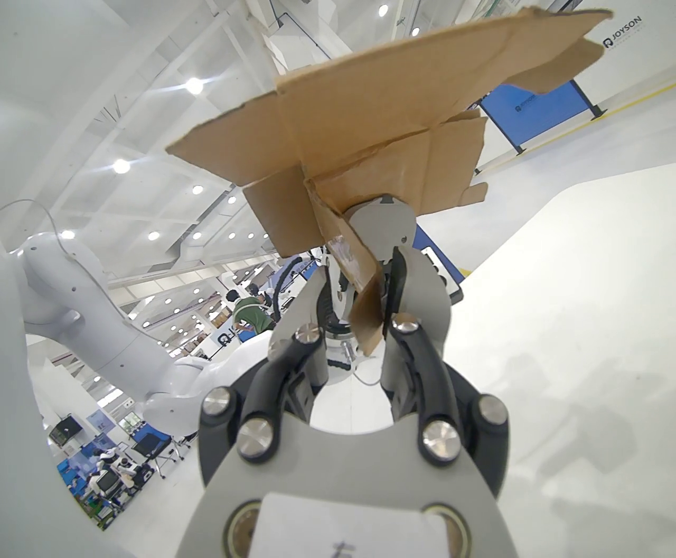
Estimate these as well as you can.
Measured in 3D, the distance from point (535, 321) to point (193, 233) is 7.12m.
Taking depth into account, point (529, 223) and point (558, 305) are 0.34m apart.
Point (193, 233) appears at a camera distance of 6.12m.
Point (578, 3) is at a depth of 2.24m.
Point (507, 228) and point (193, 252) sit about 6.58m from each other.
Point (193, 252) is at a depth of 6.20m.
